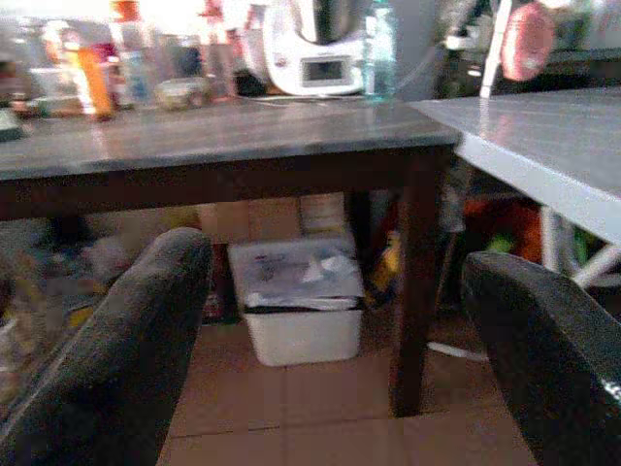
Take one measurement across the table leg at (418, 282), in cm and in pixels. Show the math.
Real size: about 7.3 cm
Endpoints: (399, 280), (435, 284)
Size in the image = sqrt((435 - 399)^2 + (284 - 280)^2) = 36 px
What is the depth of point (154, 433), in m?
0.069
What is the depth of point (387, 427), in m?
0.958
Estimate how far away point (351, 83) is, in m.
0.936
